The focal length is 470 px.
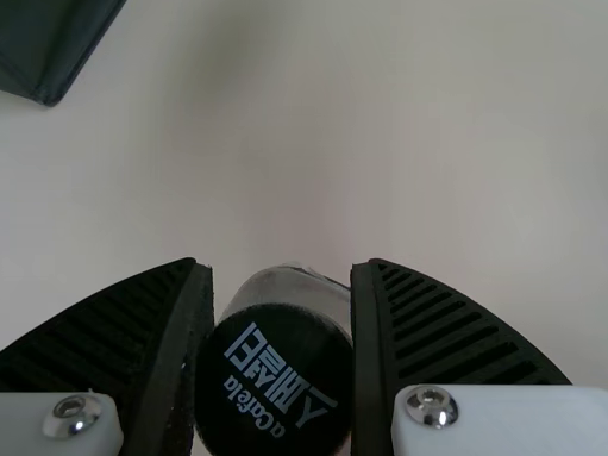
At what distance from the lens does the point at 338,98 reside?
1.135 feet

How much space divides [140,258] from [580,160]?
0.309 metres

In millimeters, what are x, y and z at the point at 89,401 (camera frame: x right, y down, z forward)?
(-32, 26, 69)

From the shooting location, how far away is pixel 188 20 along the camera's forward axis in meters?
0.387

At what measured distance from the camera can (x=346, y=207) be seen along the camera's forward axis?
0.318 metres

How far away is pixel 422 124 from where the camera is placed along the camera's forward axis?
331 millimetres

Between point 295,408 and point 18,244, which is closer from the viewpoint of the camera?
point 295,408

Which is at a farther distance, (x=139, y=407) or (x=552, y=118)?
(x=552, y=118)

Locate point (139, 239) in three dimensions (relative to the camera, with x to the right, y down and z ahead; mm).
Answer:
(-115, 8, 329)

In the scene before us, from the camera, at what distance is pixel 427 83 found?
1.119ft

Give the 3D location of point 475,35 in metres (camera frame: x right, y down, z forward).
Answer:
(0.131, -0.147, 0.350)

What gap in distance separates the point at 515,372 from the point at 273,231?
246mm

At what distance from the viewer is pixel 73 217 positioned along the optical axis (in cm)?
34.1

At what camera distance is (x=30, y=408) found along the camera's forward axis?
0.068 meters

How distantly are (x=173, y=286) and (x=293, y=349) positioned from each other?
0.105ft

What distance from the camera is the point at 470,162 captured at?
318 millimetres

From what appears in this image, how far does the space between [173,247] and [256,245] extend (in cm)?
5.9

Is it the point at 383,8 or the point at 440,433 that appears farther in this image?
the point at 383,8

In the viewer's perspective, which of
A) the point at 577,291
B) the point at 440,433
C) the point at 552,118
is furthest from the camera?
the point at 552,118

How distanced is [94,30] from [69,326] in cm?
36.8

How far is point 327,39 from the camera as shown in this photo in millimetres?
364

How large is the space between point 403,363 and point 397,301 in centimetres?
2.1

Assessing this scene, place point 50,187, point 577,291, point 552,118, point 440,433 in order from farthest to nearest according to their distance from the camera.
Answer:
1. point 50,187
2. point 552,118
3. point 577,291
4. point 440,433
